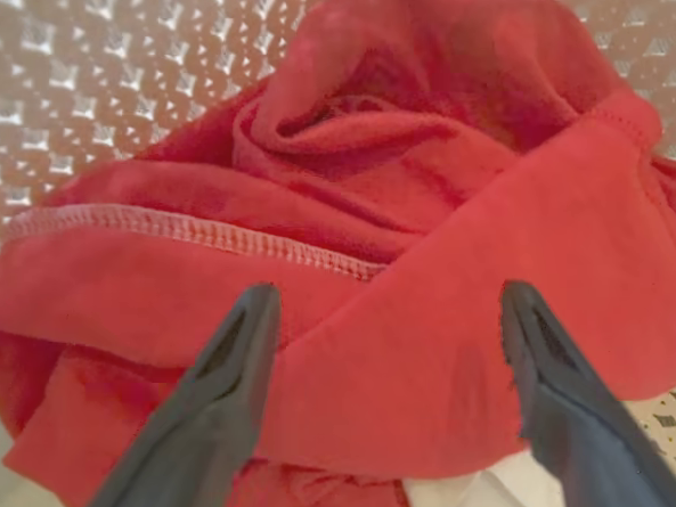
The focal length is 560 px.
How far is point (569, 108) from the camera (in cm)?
16.3
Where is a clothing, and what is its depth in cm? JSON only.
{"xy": [431, 168], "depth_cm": 15.1}
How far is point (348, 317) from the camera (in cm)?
13.4
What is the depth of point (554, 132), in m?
0.16
